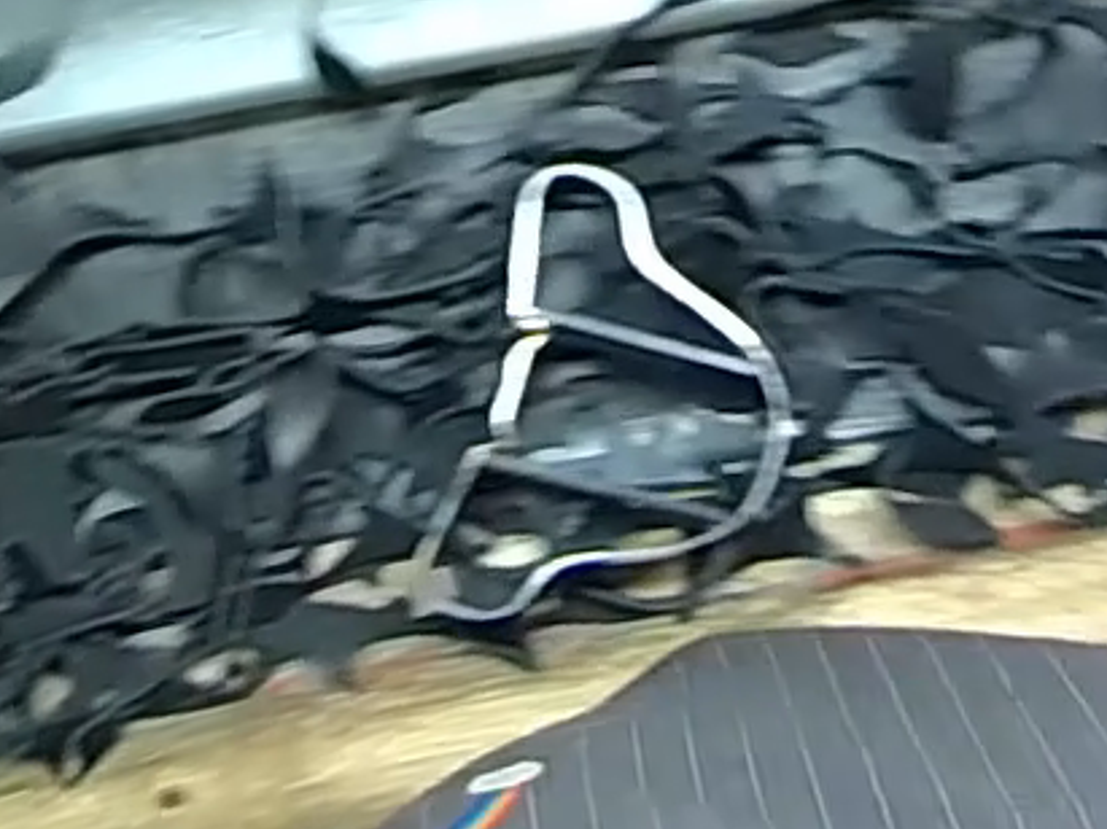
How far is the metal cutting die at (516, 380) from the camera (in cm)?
48.2
